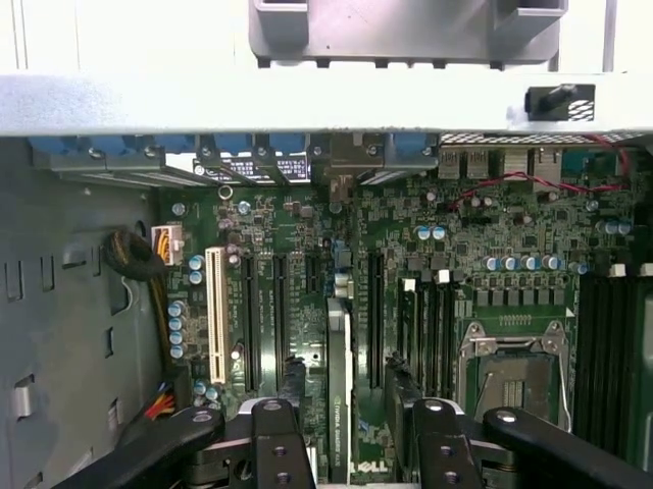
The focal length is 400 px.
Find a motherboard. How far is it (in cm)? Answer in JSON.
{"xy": [443, 272], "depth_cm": 24.7}
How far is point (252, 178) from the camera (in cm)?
22.5
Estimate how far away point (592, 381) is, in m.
0.274
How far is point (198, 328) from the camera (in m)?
0.263
